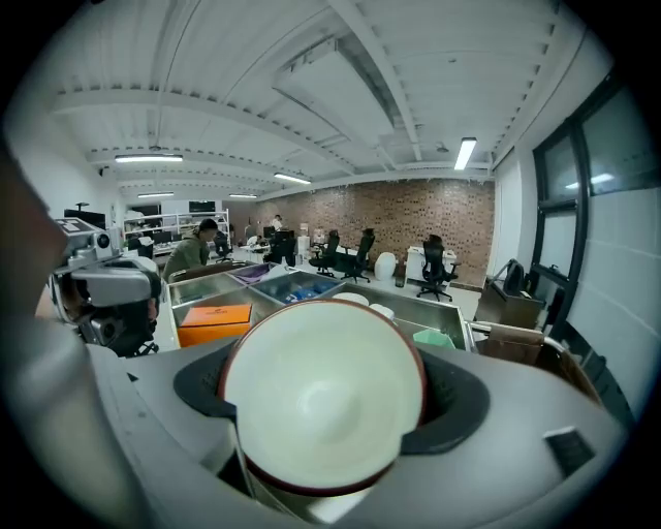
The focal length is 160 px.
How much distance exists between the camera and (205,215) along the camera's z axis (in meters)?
5.065

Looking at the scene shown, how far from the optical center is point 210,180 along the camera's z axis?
3.847 m

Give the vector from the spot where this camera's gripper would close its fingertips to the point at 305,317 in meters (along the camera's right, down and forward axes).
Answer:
(-0.007, -0.019, -0.010)

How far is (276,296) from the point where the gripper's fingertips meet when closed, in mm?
484

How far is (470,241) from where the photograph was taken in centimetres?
270.0

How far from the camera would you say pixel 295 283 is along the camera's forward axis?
62.5 cm

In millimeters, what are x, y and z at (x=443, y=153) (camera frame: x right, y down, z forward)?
(2324, -2222, 2278)

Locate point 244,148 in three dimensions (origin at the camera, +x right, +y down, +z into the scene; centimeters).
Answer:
(-175.8, -247.2, 261.8)

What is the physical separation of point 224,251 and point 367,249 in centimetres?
491.4

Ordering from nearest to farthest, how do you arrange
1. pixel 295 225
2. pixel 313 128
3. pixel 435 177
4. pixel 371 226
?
pixel 313 128 < pixel 435 177 < pixel 371 226 < pixel 295 225

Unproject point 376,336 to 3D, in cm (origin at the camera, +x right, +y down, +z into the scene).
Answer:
(3.1, 4.5, 8.9)

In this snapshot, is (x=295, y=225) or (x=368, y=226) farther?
(x=295, y=225)

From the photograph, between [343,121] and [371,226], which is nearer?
[343,121]

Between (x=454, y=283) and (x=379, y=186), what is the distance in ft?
9.886

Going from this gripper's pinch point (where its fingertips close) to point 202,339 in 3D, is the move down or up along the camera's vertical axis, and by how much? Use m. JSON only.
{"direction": "down", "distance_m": 0.090}

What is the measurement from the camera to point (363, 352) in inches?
3.54

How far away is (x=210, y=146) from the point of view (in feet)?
7.320

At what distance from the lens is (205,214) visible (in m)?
5.033

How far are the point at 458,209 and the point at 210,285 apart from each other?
420.0 centimetres

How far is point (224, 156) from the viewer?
2795mm

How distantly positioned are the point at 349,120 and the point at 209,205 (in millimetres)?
6134

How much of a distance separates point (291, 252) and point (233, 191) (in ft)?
14.728

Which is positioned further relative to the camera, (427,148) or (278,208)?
(278,208)

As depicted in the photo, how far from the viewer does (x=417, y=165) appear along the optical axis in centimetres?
273.7

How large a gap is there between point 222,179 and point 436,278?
6.334 meters

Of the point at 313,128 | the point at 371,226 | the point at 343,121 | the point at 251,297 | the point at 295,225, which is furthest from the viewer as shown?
the point at 295,225

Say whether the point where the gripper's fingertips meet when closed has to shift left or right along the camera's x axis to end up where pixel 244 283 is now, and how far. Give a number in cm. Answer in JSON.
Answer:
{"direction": "left", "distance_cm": 26.9}
